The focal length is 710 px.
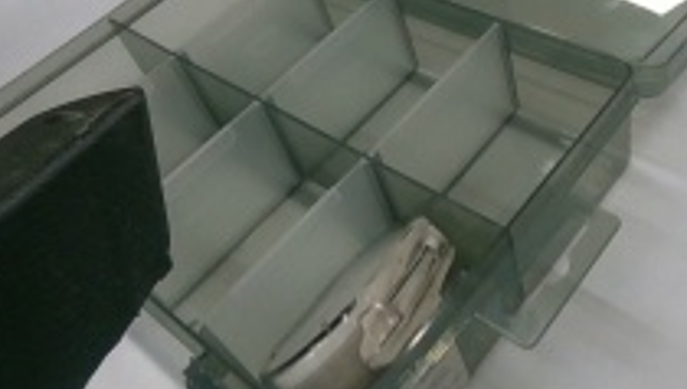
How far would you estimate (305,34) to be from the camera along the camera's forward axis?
295mm

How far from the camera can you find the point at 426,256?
7.30 inches

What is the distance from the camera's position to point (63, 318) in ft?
0.237

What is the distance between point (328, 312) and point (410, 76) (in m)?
0.107

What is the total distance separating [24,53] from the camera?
0.372m

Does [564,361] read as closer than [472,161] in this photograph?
Yes

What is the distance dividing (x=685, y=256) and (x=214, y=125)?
17.7 cm

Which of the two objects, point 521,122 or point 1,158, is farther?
point 521,122

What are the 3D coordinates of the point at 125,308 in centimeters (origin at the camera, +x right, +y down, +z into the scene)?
(-2.2, 1.2, 8.0)

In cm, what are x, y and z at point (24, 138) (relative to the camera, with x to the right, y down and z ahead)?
(-3.2, -0.6, 7.8)

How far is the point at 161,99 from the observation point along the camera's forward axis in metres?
0.263

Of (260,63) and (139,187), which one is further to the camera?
(260,63)

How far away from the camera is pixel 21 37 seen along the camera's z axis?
1.253ft

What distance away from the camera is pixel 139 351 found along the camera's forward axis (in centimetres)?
23.8

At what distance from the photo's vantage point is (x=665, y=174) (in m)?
0.216

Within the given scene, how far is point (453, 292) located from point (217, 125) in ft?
0.484

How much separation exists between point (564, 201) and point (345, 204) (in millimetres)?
61

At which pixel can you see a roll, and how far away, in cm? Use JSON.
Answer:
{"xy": [368, 325], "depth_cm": 17.1}
